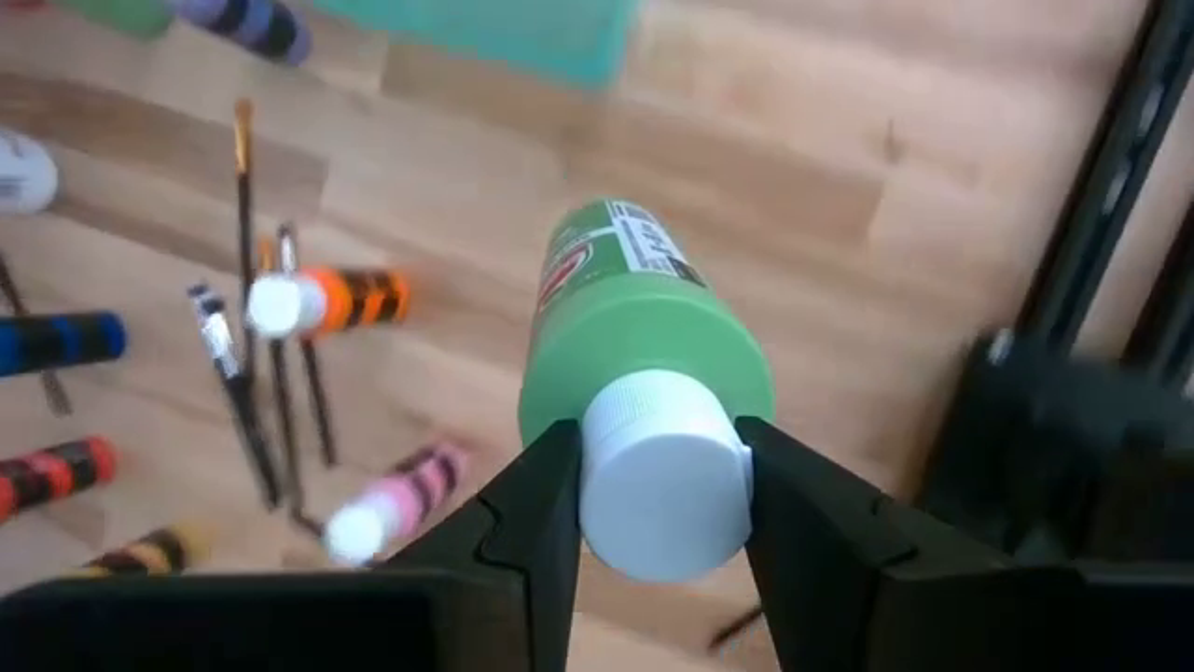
Quick one: depth of the white cap near 665,475?
3.3 inches.
Teleop here, how wide is the white cap near 665,475 so I can set the jaws?
0.9 inches.
Could you estimate how far the green paint bottle near 648,370 is from the camera?
4.1 inches.
